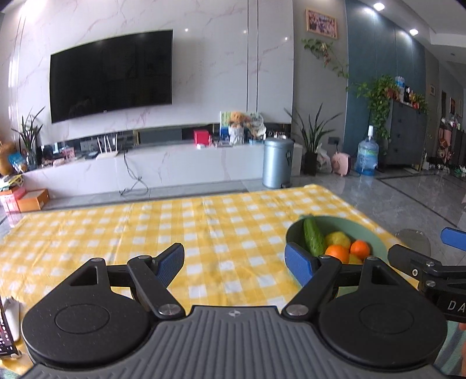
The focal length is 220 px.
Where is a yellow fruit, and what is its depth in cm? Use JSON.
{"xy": [340, 238], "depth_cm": 38.5}
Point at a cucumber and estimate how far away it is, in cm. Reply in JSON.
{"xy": [314, 240], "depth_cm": 36.9}
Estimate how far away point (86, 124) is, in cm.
163.5
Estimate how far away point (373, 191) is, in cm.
180.6
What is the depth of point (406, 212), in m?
1.412
